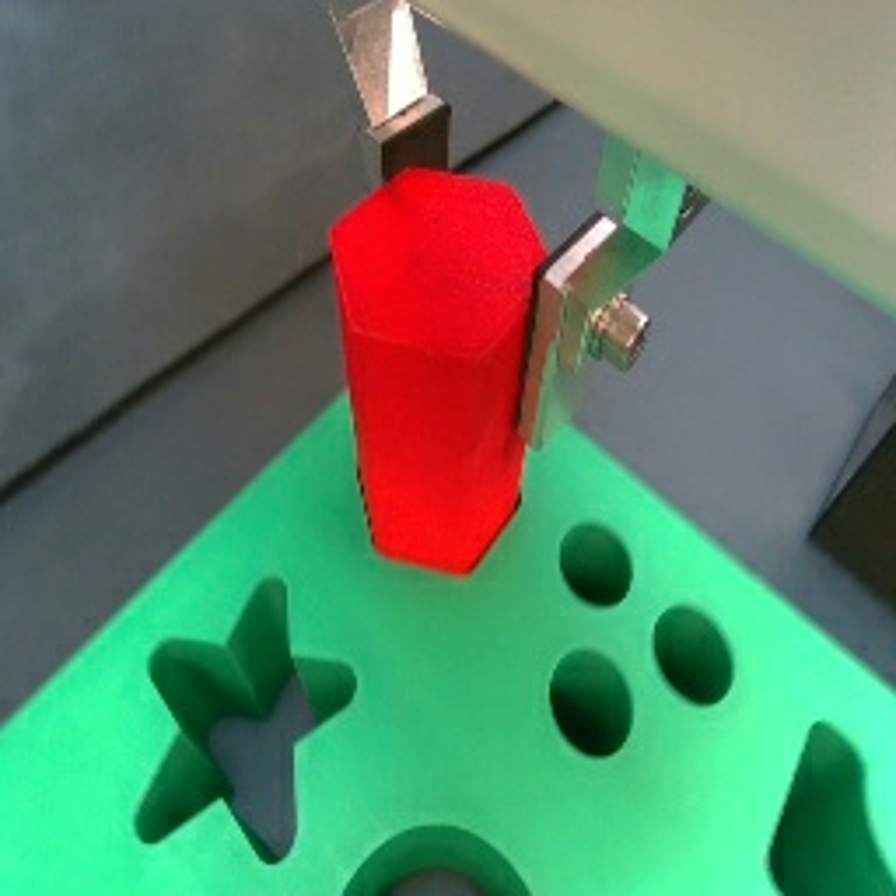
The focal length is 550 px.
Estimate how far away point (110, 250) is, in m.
0.244
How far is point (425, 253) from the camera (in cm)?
11.8
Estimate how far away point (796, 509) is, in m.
0.233
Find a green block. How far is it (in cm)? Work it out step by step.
Position in the image: (607, 701)
Endpoints: (85, 649), (838, 649)
Size in the image = 838 - 85 = 753 px
Real size: about 20.6 cm
Depth = focal length * real size / size in the image = 550 * 20.6 / 753 = 15.0 cm
